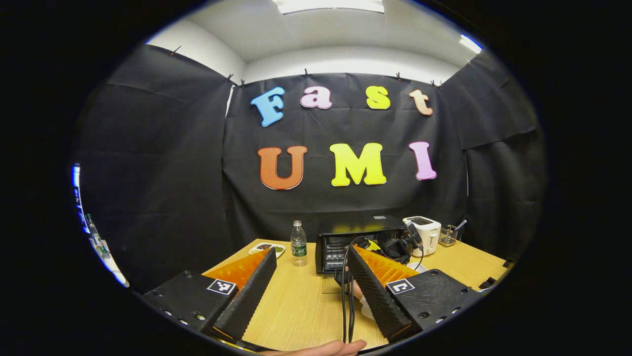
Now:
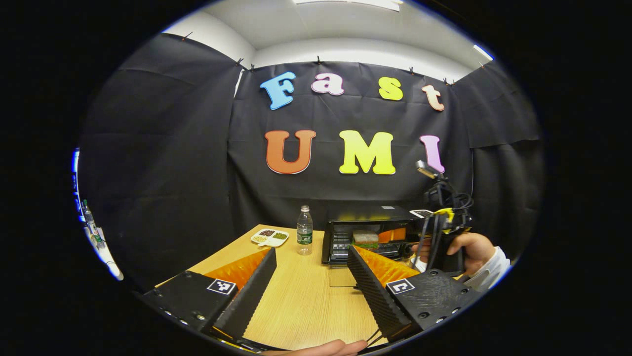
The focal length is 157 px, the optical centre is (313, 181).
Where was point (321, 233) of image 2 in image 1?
[314, 245]
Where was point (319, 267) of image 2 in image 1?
[314, 277]
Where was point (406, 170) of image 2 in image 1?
[397, 178]
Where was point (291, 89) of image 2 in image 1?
[281, 105]
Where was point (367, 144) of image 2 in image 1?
[357, 156]
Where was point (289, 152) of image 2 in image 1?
[282, 168]
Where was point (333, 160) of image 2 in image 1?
[325, 174]
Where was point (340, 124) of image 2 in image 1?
[330, 138]
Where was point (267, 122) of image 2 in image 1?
[260, 139]
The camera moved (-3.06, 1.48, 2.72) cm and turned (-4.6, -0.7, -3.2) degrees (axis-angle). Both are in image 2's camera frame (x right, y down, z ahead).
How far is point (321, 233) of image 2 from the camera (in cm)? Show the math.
Match in image 1: (314, 245)
Lens distortion: too large to triangulate
Depth ~ 72.1 cm
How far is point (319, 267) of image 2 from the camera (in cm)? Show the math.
Match in image 1: (314, 277)
Lens distortion: too large to triangulate
Depth ~ 44.2 cm
